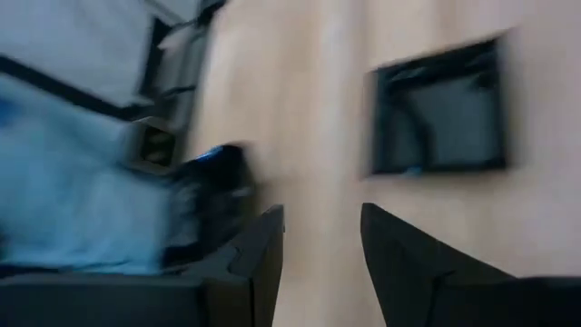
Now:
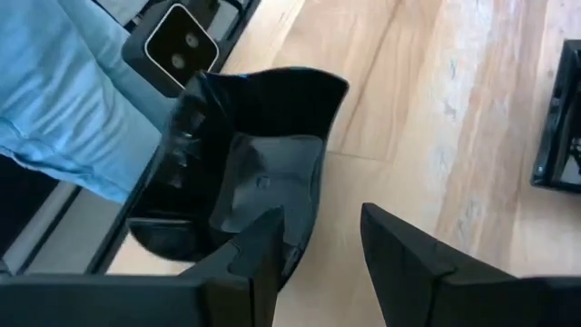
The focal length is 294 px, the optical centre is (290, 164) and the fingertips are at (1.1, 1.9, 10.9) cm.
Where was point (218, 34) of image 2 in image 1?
[178, 124]
